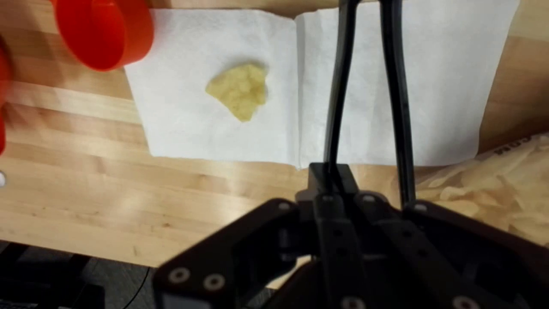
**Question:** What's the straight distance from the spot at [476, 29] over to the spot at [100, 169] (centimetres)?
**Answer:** 38.2

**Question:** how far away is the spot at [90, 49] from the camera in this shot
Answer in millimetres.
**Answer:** 239

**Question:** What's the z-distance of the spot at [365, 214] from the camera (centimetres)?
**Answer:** 11.8

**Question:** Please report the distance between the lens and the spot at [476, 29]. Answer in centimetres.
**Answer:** 22.4

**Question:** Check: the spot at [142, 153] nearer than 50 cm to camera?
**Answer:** Yes

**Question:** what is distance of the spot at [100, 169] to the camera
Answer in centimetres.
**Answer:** 35.8

